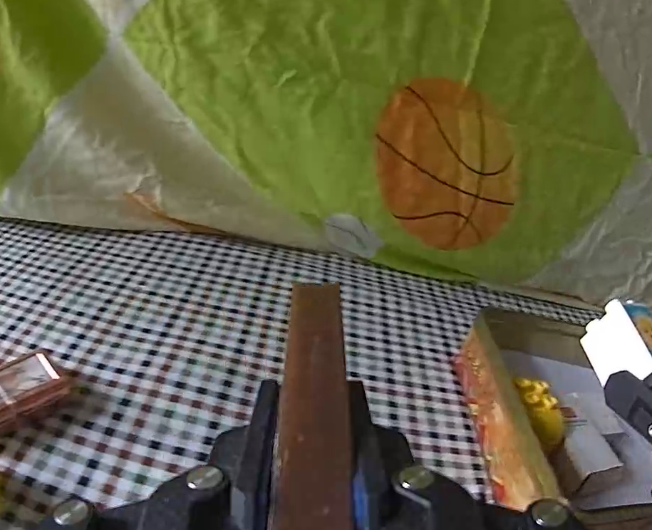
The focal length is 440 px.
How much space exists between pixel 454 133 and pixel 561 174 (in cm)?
12.8

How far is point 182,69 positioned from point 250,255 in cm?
18.7

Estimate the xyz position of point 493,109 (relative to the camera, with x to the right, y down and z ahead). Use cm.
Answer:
(15.2, -14.2, 35.8)

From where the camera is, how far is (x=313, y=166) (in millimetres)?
379

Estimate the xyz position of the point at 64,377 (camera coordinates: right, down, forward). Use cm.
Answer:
(-15.0, 6.4, 21.2)

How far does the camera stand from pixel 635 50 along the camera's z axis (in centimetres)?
33.1

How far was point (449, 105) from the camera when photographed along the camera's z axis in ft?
1.166

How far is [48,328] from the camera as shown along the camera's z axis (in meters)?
0.265

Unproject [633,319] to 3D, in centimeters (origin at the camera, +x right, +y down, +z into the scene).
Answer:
(14.4, 2.3, 16.5)

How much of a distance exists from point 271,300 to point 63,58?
0.301 meters

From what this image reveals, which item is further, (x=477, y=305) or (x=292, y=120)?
(x=477, y=305)

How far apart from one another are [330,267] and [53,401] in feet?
0.968

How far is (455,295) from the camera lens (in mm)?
453

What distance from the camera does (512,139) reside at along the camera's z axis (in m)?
0.372

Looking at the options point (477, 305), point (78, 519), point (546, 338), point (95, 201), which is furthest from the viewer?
point (477, 305)

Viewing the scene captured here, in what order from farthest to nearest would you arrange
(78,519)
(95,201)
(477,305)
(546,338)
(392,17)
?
(477,305)
(95,201)
(546,338)
(392,17)
(78,519)

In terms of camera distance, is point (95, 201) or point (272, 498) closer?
point (272, 498)

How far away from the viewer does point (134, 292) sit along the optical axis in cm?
33.0

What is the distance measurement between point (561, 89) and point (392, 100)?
0.172m

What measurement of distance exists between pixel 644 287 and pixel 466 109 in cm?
35.4

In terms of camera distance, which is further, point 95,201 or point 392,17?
point 95,201

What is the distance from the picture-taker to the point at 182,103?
353mm

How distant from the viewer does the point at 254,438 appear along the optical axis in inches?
3.47
